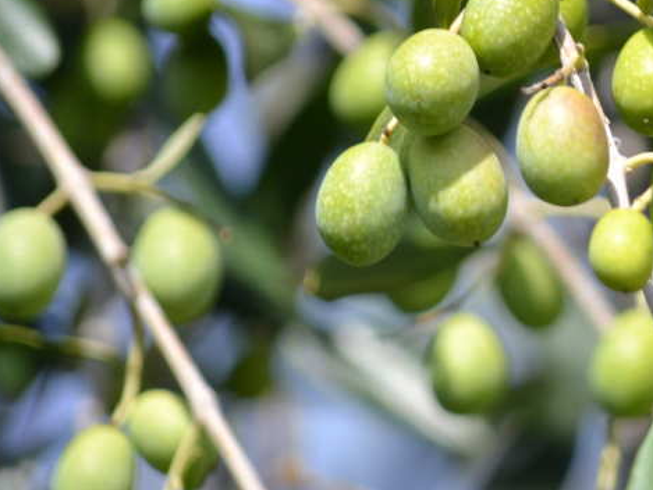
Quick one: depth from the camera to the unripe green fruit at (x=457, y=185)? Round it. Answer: 38 cm
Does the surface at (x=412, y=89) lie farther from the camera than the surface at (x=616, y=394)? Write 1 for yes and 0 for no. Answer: 0
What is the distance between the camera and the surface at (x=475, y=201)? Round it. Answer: 38 cm
